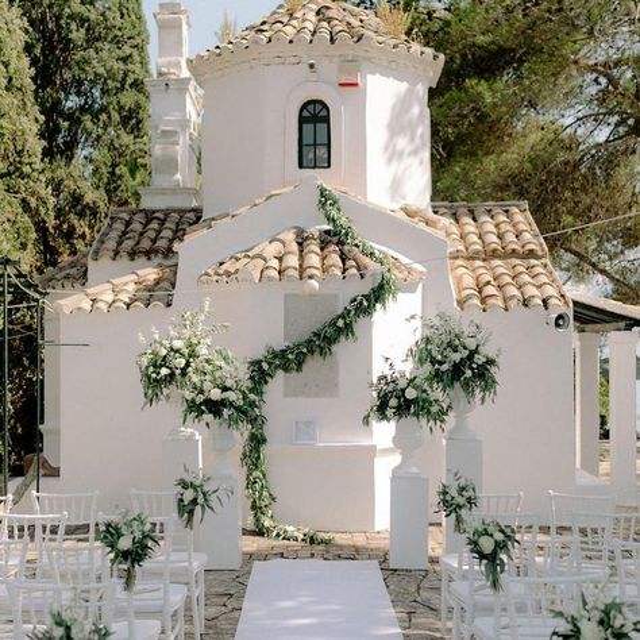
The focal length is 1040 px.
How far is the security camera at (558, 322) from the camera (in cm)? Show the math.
Opposite edges: (546, 321), (570, 321)
Actual span ≈ 34.6 cm
Span in the image = 570 − 546 = 24 px
Depth = focal length × actual span ÷ span in the image = 1040 × 34.6 ÷ 24 = 1499.3 cm
